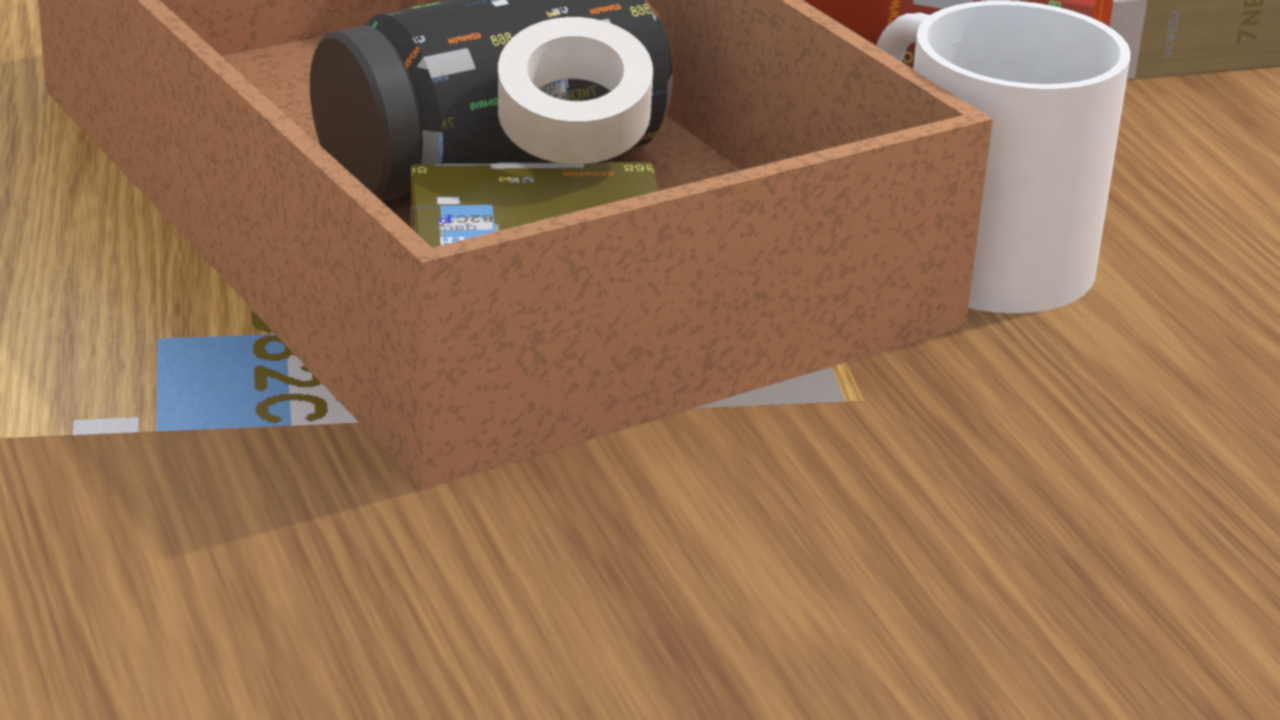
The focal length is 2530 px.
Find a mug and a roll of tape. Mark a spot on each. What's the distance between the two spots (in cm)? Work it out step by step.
Mug: pixel (1030, 138), depth ≈ 80.2 cm
Roll of tape: pixel (574, 59), depth ≈ 84.6 cm
Offset in the image plane ≈ 14.9 cm
Depth offset = 84.6 − 80.2 = 4.4 cm
Distance = √(offset in the image plane² + depth offset²) = √(14.9² + 4.4²) = 15.5 cm
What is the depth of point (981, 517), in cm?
73.3
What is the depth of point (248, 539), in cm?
70.7
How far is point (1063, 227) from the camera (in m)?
0.823
